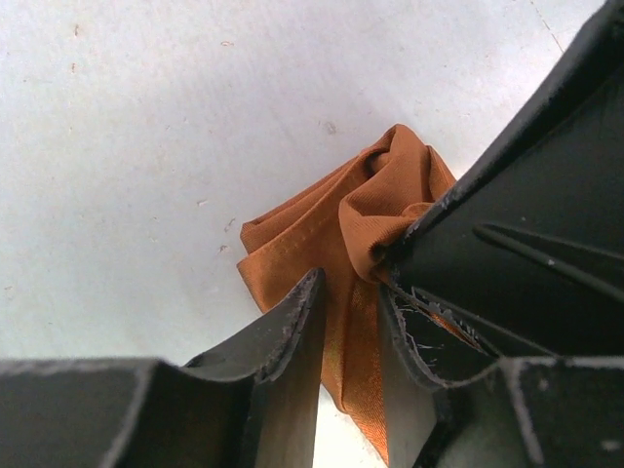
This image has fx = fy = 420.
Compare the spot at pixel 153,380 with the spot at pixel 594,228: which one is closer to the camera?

The spot at pixel 153,380

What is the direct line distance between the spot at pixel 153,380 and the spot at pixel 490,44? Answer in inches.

7.6 inches

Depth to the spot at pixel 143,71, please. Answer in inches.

6.7 inches

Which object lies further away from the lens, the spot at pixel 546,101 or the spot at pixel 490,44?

The spot at pixel 490,44

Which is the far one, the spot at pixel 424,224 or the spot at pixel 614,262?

The spot at pixel 424,224

